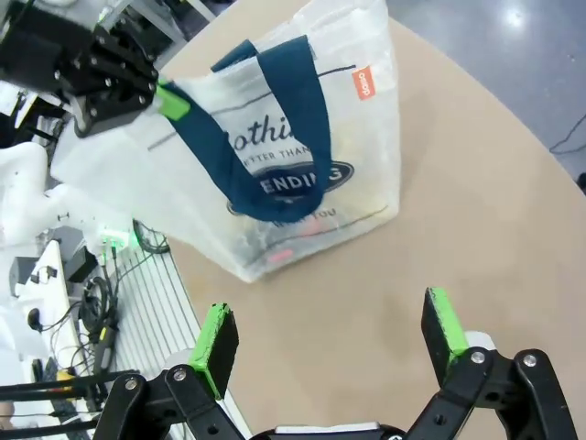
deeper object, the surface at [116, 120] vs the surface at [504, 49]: The surface at [504, 49].
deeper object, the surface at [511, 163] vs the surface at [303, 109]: The surface at [511, 163].
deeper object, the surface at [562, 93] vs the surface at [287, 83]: The surface at [562, 93].
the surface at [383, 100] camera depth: 28.8 cm.
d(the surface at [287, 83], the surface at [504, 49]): 160.8 cm.
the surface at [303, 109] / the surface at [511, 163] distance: 31.4 cm.
